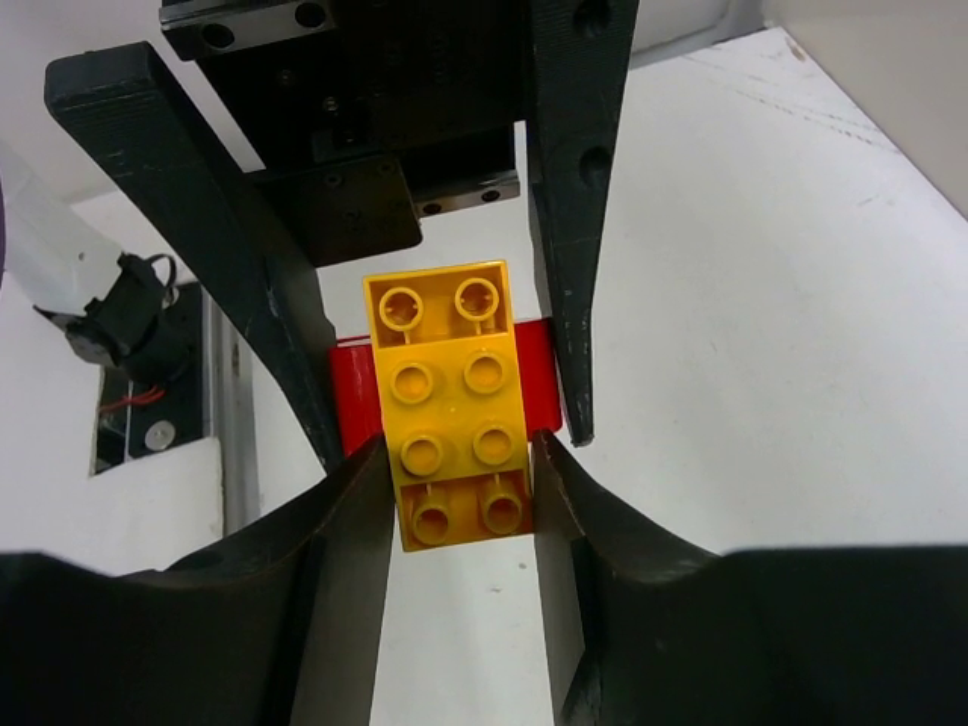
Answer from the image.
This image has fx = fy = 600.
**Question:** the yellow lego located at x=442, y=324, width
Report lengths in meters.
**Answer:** The width of the yellow lego located at x=442, y=324 is 0.031 metres.

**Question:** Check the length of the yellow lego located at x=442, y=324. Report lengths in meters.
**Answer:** The estimate for the length of the yellow lego located at x=442, y=324 is 0.063 metres.

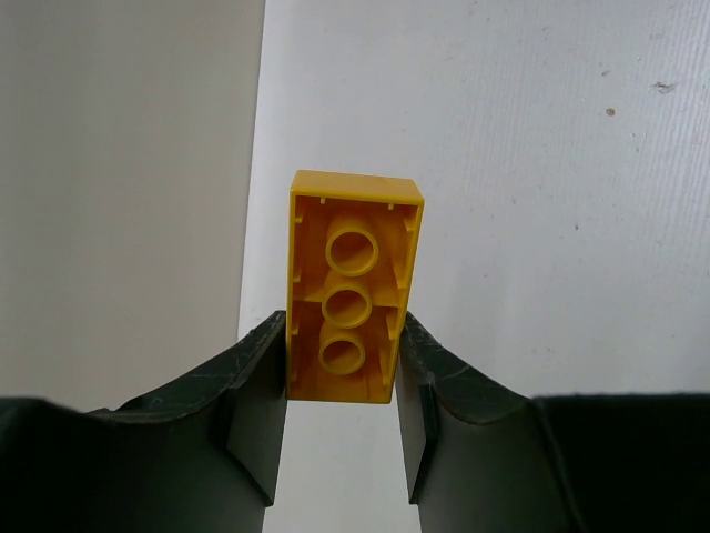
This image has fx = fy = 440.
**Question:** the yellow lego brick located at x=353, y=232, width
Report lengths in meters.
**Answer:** The width of the yellow lego brick located at x=353, y=232 is 0.031 metres.

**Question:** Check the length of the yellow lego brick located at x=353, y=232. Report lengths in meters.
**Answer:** The estimate for the length of the yellow lego brick located at x=353, y=232 is 0.064 metres.

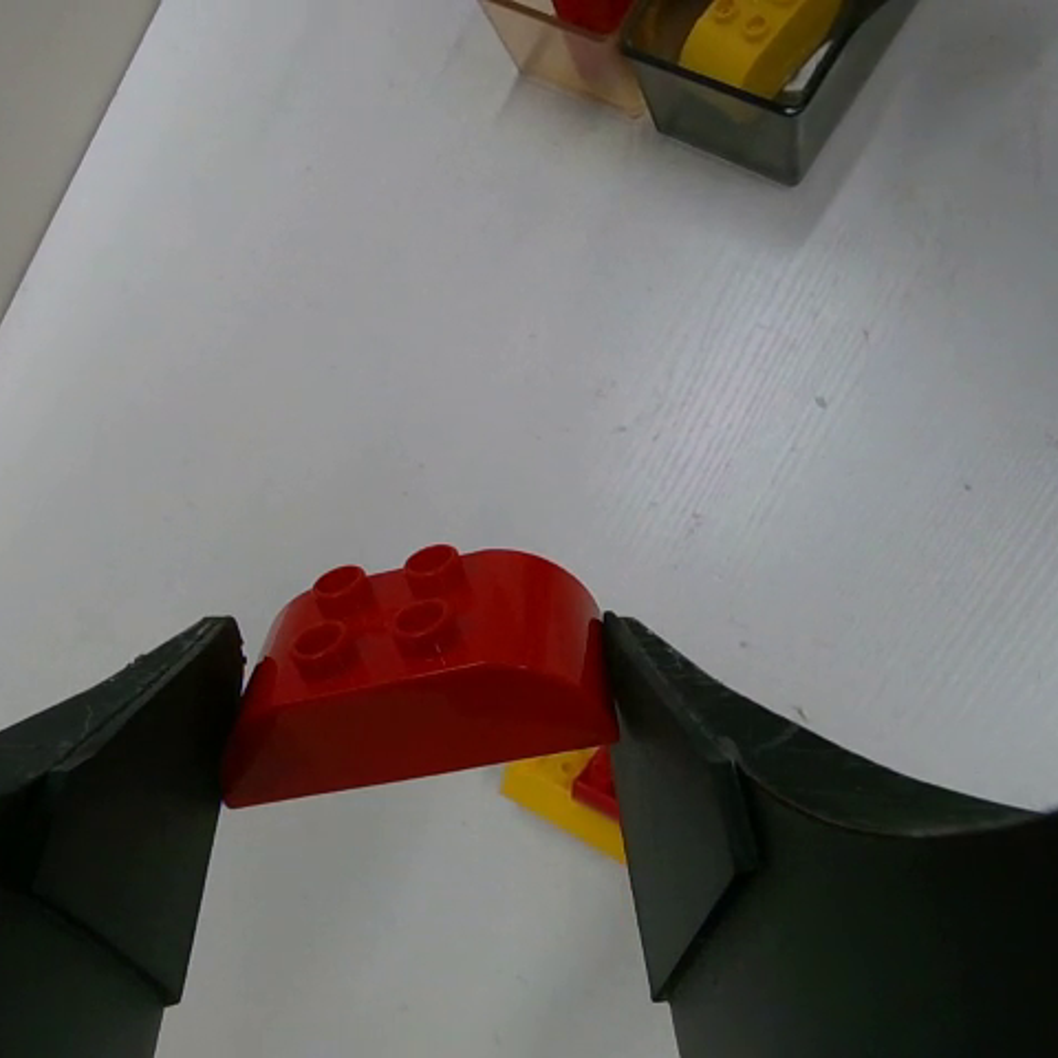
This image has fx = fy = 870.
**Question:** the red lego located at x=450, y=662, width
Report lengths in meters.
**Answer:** The width of the red lego located at x=450, y=662 is 0.035 metres.

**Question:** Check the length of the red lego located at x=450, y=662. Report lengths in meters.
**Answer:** The estimate for the length of the red lego located at x=450, y=662 is 0.055 metres.

